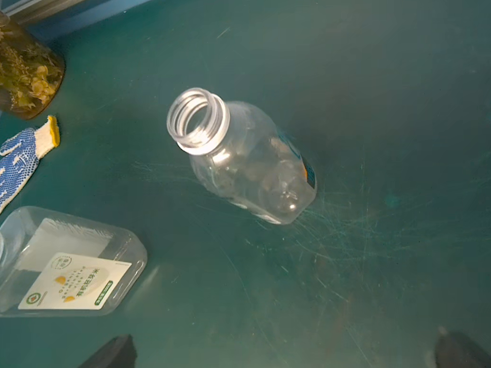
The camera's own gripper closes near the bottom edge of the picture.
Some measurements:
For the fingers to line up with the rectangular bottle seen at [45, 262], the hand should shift twenty-two centimetres to the left.
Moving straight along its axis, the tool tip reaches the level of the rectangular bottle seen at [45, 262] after seventeen centimetres.
